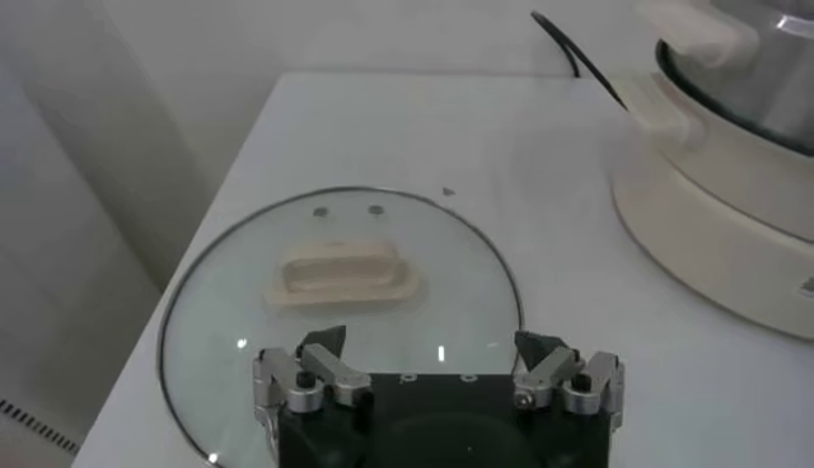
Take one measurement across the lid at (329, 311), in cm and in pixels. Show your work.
Physical size ≈ 28.6 cm
Opposite edges: (160, 379), (493, 247)
Size in pixels = √((493 - 160)² + (379 - 247)²) = 358 px
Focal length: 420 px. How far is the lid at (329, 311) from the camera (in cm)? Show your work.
Distance from the camera = focal length · physical size / size in pixels = 420 · 28.6 / 358 = 33.6 cm
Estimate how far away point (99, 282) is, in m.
0.66
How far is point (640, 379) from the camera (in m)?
0.30
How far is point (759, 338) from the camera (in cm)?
32.8
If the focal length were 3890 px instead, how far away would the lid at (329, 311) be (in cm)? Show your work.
Distance from the camera = focal length · physical size / size in pixels = 3890 · 28.6 / 358 = 310.8 cm
